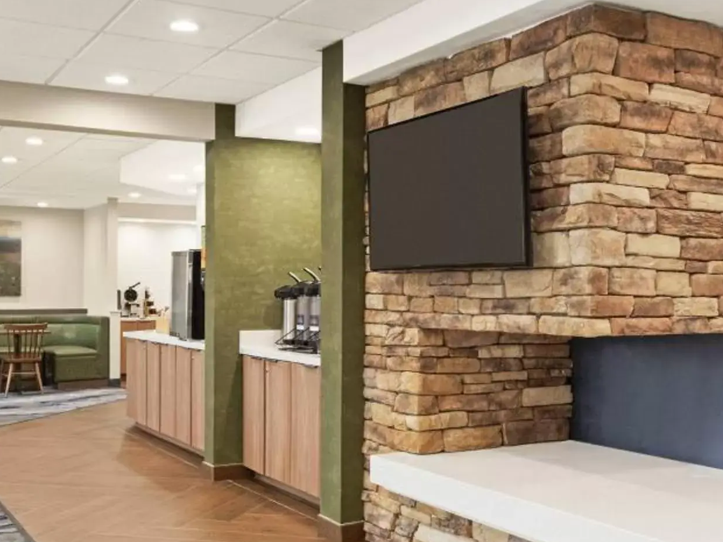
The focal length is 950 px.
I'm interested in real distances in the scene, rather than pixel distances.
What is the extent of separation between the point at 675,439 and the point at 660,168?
3.92 ft

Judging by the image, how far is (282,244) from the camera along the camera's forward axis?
6253 millimetres

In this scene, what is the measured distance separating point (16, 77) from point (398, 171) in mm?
2496

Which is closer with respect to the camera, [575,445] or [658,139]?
[658,139]

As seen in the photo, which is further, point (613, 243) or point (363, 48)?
point (363, 48)

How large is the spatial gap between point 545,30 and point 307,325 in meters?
2.71

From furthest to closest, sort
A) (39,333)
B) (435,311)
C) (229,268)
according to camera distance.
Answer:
(39,333), (229,268), (435,311)

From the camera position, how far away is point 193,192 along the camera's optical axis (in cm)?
1064

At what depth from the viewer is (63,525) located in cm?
495

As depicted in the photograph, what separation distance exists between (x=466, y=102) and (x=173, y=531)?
2.60 metres

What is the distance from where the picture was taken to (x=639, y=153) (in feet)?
10.9

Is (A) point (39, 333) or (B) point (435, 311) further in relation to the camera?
(A) point (39, 333)

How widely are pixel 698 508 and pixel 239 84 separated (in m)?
3.54

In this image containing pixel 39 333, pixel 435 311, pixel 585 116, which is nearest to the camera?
pixel 585 116

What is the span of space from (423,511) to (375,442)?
1.55 ft

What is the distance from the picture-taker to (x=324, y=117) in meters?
4.77

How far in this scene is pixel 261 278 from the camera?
618 cm

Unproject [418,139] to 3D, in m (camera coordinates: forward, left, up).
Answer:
(4.06, -0.24, 0.56)

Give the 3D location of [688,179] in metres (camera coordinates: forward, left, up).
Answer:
(3.44, -1.19, 0.33)

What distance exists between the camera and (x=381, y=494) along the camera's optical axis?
447 centimetres

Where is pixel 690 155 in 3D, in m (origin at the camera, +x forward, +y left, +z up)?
(3.45, -1.20, 0.42)

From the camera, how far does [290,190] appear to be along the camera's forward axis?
626 cm

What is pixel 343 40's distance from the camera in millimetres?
4547
